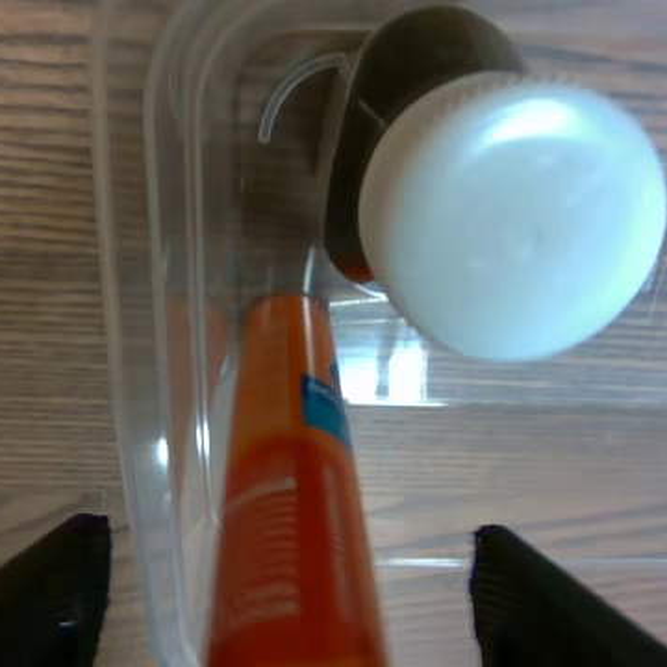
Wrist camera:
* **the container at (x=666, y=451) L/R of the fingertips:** right
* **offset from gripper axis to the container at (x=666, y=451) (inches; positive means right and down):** 5.4, 2.4
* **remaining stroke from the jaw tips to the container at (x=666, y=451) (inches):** 4.1
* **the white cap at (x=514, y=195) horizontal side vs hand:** right
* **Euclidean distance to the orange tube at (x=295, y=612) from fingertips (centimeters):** 1.6
